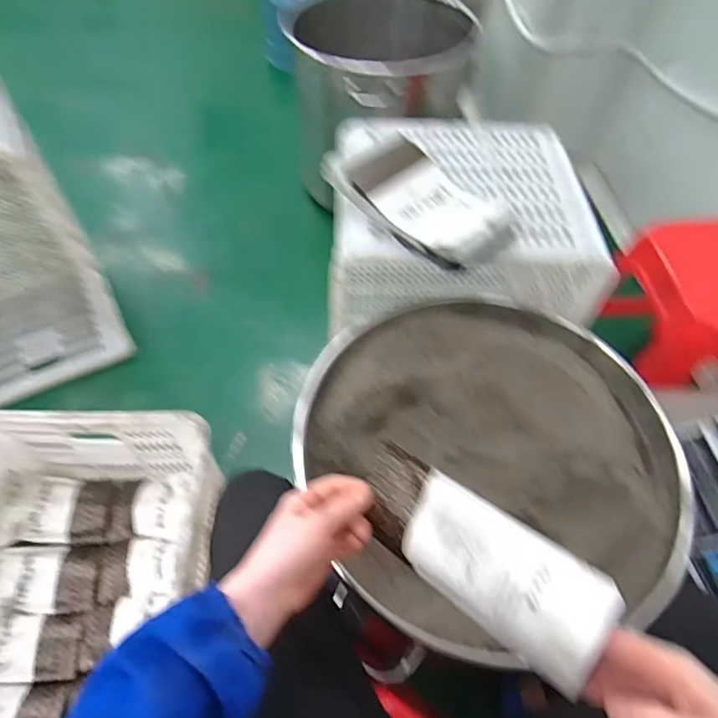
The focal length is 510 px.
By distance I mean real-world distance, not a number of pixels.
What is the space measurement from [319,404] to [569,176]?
592 millimetres

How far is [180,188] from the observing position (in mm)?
1858

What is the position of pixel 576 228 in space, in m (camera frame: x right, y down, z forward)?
(0.347, -0.209, 0.814)

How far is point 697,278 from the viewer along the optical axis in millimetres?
1041

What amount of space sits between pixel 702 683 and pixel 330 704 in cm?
34.7

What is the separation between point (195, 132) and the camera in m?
2.169

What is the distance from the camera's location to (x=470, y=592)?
410 mm

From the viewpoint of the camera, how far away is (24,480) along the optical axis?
1.012 metres

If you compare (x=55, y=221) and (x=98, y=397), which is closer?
(x=55, y=221)

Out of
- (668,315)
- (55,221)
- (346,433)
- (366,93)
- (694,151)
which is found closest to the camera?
(346,433)

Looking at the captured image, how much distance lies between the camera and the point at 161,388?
1364 mm

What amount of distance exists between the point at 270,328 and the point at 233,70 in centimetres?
139.7

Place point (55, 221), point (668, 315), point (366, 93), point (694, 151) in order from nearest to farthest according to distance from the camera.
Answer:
1. point (668, 315)
2. point (55, 221)
3. point (366, 93)
4. point (694, 151)

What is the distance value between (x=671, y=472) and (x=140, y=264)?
149.9 cm

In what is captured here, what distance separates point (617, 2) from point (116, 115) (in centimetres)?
186.6

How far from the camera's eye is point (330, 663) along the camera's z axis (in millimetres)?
538

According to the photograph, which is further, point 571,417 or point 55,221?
point 55,221

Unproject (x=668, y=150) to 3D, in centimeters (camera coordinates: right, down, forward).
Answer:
(93.6, -63.2, 154.2)

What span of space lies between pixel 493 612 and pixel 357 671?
0.236 meters

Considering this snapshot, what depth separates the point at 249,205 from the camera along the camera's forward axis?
1.966 metres

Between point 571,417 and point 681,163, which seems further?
point 681,163

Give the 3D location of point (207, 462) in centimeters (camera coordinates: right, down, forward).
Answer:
(-24.2, 16.6, 81.7)

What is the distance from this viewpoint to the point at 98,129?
2.102m
